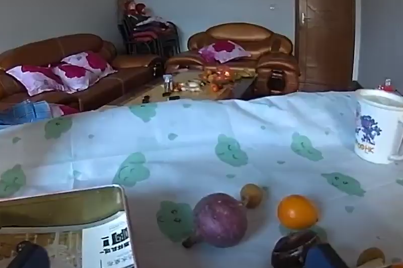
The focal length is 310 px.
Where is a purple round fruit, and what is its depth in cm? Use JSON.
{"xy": [219, 220], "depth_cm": 25.5}
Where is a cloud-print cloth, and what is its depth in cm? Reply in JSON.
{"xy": [261, 136], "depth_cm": 46.1}
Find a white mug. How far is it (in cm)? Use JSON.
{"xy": [385, 127], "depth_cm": 36.7}
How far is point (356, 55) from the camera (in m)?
3.647
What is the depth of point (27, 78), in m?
2.214
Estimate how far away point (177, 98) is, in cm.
187.3
